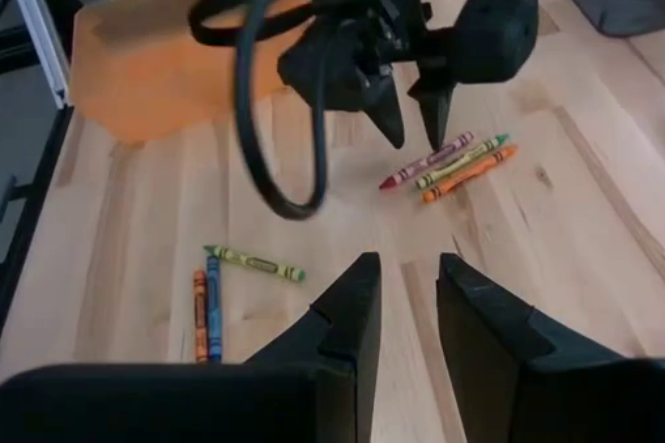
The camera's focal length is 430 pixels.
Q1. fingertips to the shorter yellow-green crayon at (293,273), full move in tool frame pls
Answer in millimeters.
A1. Shift 72 millimeters left, 103 millimeters down and 183 millimeters forward.

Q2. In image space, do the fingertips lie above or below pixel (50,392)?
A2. In the 2D image, the fingertips are above pixel (50,392).

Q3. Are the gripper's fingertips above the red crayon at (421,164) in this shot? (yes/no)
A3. No.

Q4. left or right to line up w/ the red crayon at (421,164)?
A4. Should be right.

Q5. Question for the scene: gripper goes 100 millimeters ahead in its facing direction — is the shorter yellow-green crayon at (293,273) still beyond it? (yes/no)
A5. yes

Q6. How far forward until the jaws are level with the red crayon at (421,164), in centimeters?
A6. Approximately 25.0 centimeters.

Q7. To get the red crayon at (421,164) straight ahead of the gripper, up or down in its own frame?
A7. In the gripper's frame, the vertical direction toward the red crayon at (421,164) is down.

